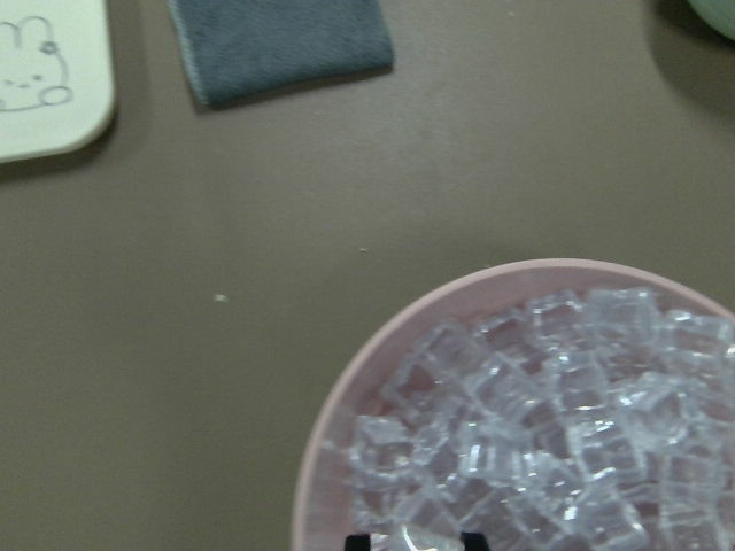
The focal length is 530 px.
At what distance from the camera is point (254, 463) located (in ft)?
0.909

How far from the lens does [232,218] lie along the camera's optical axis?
30.6 centimetres

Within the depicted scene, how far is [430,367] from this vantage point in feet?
0.763

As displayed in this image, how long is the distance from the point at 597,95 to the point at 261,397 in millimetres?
268

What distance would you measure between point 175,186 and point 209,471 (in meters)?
0.160

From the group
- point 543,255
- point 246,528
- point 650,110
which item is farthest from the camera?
point 650,110

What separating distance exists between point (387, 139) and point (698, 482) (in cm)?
23.0

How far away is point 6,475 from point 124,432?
6.4 centimetres

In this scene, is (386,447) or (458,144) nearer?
(386,447)

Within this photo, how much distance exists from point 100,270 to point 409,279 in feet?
0.571

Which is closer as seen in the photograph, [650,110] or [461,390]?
[461,390]

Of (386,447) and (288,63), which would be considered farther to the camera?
(288,63)

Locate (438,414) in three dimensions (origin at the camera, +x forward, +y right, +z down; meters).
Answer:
(0.231, 0.030, 0.062)

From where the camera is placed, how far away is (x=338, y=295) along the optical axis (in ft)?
0.974

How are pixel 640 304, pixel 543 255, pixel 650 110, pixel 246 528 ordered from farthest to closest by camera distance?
pixel 650 110, pixel 543 255, pixel 246 528, pixel 640 304

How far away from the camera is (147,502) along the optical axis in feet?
0.894

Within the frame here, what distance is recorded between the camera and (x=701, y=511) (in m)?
0.212

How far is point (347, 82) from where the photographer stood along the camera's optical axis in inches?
12.82

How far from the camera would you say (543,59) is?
330 mm

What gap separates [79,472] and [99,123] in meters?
0.197

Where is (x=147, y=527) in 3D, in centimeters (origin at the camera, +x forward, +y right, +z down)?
(27.0, -11.3, 12.9)

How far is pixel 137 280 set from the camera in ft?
0.977

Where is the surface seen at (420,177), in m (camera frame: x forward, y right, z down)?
(0.313, 0.031, -0.057)
